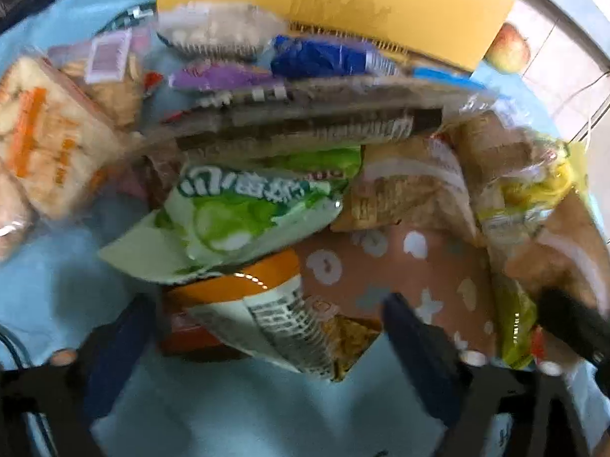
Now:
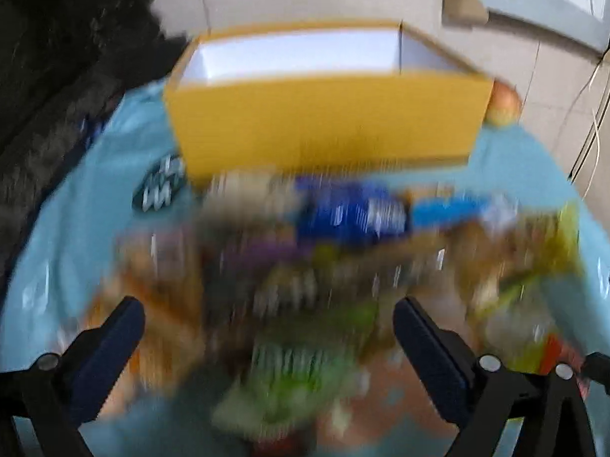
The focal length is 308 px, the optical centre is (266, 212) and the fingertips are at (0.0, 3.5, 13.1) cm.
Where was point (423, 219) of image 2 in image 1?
[426, 74]
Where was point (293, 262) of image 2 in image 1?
[261, 82]
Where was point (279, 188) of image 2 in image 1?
[258, 12]
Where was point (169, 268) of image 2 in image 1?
[105, 70]
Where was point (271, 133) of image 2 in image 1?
out of view
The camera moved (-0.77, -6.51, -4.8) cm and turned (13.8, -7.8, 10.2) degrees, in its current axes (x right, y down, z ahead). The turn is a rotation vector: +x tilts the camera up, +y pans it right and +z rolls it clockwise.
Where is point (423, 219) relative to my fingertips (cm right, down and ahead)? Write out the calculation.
Same point in image 1: (426, 74)
Lens distortion: too large to triangulate
Depth by eye ≈ 20.1 cm
Right of the camera ≈ 11.3 cm
Down from the camera ≈ 0.6 cm
From the fingertips = (right, down, depth) - fingertips = (11.3, 0.6, 20.1) - (0.0, 3.5, 13.1) = (11.3, -2.9, 7.0) cm
Between the fingers? no
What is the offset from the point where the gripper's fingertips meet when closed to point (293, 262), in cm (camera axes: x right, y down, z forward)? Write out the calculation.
Same point in image 1: (261, 82)
Lens distortion: small
Corrected for the turn = (261, 82) rotated by (-13.8, 7.8, -10.2) degrees = (287, 161)
Disparity in y = 161 - 262 = -101 px
Pixels from centre = 161 - 212 = -51 px
Depth = (focal length · move down - pixels from centre · move ahead) / disparity = (308 · (-6.51) - (-51) · (-4.8)) / (-101) = (-2005.08 - 244.8) / (-101) = -2249.88 / (-101) = 22.3 cm
Right of the camera = (x - centre x) · depth / focal length = (293 - 266) · 22.3 / 308 = 2.0 cm
Down from the camera = (y - centre y) · depth / focal length = (262 - 212) · 22.3 / 308 = 3.6 cm
From the fingertips = (right, down, depth) - fingertips = (2.0, 3.6, 22.3) - (0.0, 3.5, 13.1) = (2.0, 0.1, 9.2) cm
Between the fingers? no
